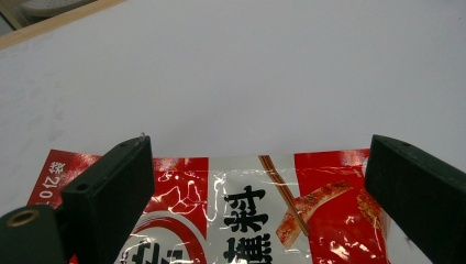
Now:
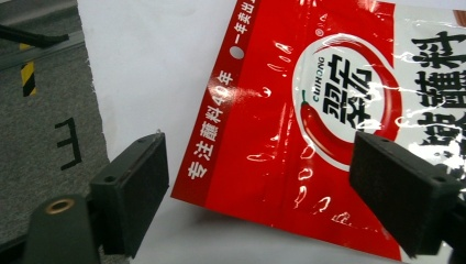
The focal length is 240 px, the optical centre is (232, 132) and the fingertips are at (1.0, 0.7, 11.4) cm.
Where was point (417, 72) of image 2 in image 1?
[227, 240]
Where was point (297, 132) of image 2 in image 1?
out of view
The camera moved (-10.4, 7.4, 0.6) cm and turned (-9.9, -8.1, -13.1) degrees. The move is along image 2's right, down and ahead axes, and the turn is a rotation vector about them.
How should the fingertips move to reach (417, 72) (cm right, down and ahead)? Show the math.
Same point in image 1: (227, 240)
Lens distortion: small
Corrected for the turn = (227, 240) rotated by (9.9, 8.1, 13.1) degrees = (242, 194)
Parallax in x = 242 - 417 = -175 px
Pixels from centre = 242 - 232 = 10 px
Depth = (focal length * move right - pixels from centre * move ahead) / parallax = (240 * (-10.4) - 10 * 0.6) / (-175) = (-2496 - 6) / (-175) = -2502 / (-175) = 14.3 cm
Right of the camera = (x - centre x) * depth / focal length = (417 - 232) * 14.3 / 240 = 11.0 cm
Down from the camera = (y - centre y) * depth / focal length = (72 - 132) * 14.3 / 240 = -3.6 cm
From the fingertips = (right, down, depth) - fingertips = (11.0, -3.6, 14.3) - (1.0, 0.7, 11.4) = (10.0, -4.3, 2.9) cm
Between the fingers? no
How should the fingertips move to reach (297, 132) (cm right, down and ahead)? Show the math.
Same point in image 1: out of view, so can't triangulate
Estimated depth ~ 12.4 cm
Right of the camera = (x - centre x) * depth / focal length = (297 - 232) * 12.4 / 240 = 3.4 cm
Down from the camera = (y - centre y) * depth / focal length = (132 - 132) * 12.4 / 240 = 0.0 cm
From the fingertips = (right, down, depth) - fingertips = (3.4, 0.0, 12.4) - (1.0, 0.7, 11.4) = (2.4, -0.7, 1.0) cm
Between the fingers? maybe
